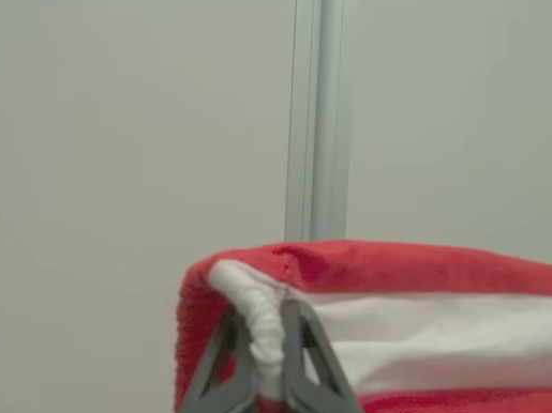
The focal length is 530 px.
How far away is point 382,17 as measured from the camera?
0.53 metres

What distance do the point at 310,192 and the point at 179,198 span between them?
0.413ft

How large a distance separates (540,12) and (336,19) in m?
0.28

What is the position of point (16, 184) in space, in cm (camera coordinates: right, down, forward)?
(-18.9, -1.5, 38.8)

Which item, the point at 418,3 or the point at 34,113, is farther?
the point at 418,3

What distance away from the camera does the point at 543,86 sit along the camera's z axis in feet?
2.05

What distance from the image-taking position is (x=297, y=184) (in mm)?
498

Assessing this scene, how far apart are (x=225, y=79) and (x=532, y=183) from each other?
375 mm

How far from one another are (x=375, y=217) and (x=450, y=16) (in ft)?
0.76

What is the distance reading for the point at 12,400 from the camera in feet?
1.23

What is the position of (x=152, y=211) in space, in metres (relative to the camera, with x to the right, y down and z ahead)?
(-0.101, 0.005, 0.436)

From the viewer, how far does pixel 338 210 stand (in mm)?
503

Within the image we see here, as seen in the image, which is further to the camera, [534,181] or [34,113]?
[534,181]

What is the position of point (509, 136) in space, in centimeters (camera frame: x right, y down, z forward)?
(26.1, -7.7, 59.8)

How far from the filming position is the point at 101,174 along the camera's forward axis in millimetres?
418

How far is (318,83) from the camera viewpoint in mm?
516

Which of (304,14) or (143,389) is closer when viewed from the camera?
(143,389)

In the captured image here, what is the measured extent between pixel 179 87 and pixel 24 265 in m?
0.19

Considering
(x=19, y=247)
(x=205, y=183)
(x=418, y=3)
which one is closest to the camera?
(x=19, y=247)

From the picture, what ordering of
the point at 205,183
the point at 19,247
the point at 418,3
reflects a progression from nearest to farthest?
the point at 19,247 < the point at 205,183 < the point at 418,3

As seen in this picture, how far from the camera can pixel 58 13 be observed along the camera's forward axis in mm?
411

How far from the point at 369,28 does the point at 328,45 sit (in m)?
0.05

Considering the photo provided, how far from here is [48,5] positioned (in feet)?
1.34
